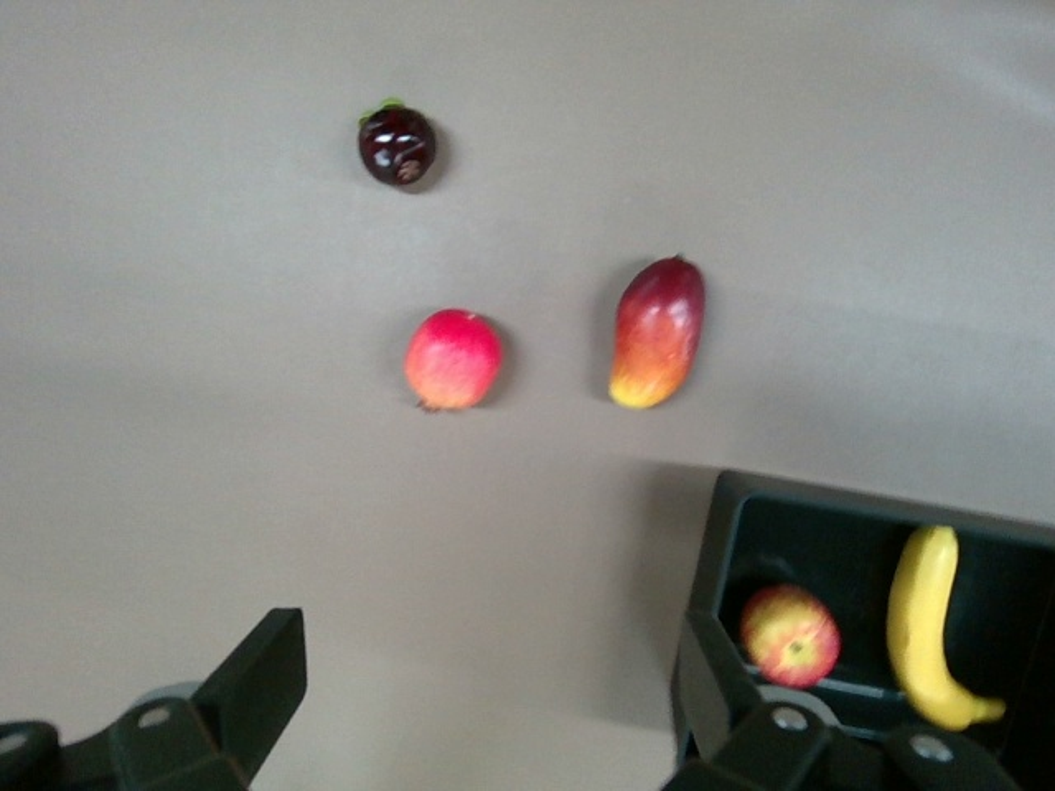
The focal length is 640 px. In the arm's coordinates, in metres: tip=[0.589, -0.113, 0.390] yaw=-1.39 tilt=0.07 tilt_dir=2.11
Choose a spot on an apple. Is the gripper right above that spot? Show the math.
Apple: pixel (788, 633)
Going straight down, the gripper lands at: (549, 423)
Offset right in the image ~ 0.188 m
Offset up in the image ~ -0.161 m
Image right, in the arm's axes = (cos(yaw), sin(yaw)) = (cos(-1.39), sin(-1.39)) = (0.180, -0.984)
Image up, in the arm's axes = (-sin(yaw), cos(yaw)) = (0.984, 0.180)
Move = offset right * image right + offset up * image up = 0.188 * (0.180, -0.984) + (-0.161) * (0.984, 0.180) = (-0.125, -0.214) m
Goal = tip + move = (0.589, -0.113) + (-0.125, -0.214) = (0.464, -0.327) m
Distance to move = sqrt((-0.125)**2 + (-0.214)**2) = 0.248 m
Lined up (within 0.02 m)? 0.248 >= 0.02, so no
